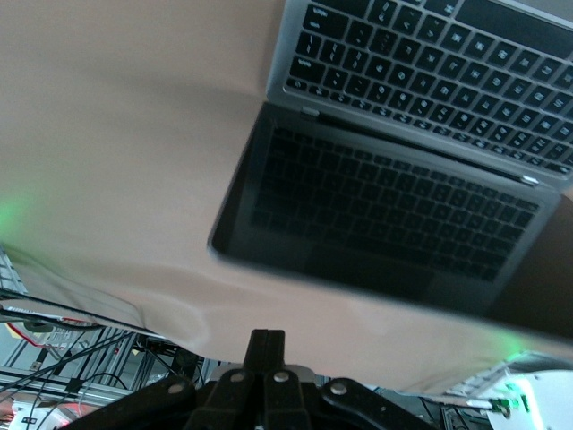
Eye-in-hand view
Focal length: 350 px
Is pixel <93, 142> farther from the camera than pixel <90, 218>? No
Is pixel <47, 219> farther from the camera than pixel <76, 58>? Yes
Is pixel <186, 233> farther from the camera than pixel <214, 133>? Yes
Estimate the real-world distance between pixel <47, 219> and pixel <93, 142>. 16.4 cm
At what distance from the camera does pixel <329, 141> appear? 29.4 cm
